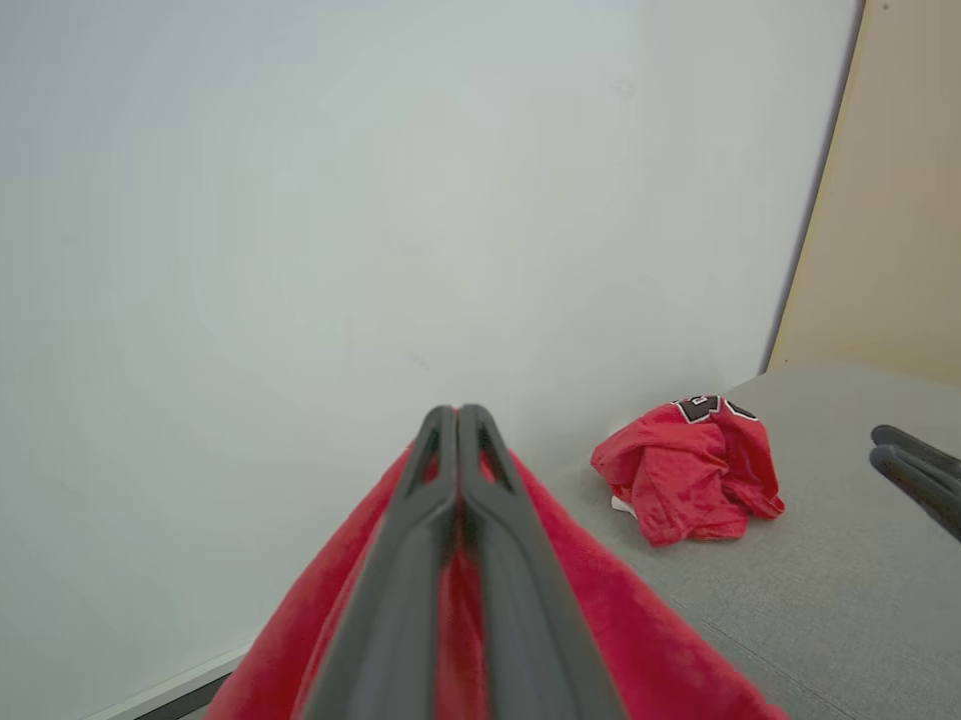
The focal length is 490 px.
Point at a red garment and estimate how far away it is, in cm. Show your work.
Location: (683, 463)
Opposite edges: (633, 508), (766, 434)
Size in pixels = sqrt((766 - 633)^2 + (508 - 434)^2) = 152 px
Real size ≈ 15.4 cm
Depth = focal length * real size / size in pixels = 490 * 15.4 / 152 = 49.6 cm
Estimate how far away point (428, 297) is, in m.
0.675
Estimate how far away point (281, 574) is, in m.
0.672
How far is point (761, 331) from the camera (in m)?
1.452
